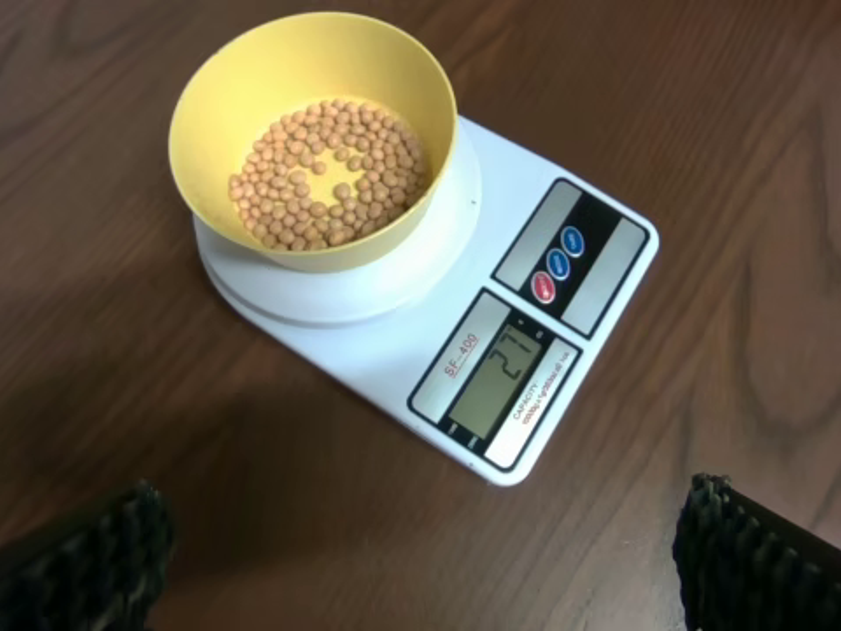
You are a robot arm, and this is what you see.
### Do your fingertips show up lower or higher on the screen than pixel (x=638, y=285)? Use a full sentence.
In the frame, the fingertips appear lower than pixel (x=638, y=285).

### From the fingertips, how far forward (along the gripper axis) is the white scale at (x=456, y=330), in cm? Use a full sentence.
The white scale at (x=456, y=330) lies ahead of the gripper tips, along the gripper axis, by 16.3 centimeters.

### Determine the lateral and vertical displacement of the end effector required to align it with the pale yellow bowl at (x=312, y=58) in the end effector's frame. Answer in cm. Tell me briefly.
Move 5.4 centimeters left and 6.3 centimeters up.

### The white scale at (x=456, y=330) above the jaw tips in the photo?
Yes.

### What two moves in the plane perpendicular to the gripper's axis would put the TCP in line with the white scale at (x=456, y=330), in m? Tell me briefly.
Move the gripper 0.013 meters right and 0.050 meters down.

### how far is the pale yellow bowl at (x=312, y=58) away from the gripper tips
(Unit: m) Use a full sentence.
Measured at the fingertips, my distance to the pale yellow bowl at (x=312, y=58) is 0.238 meters.

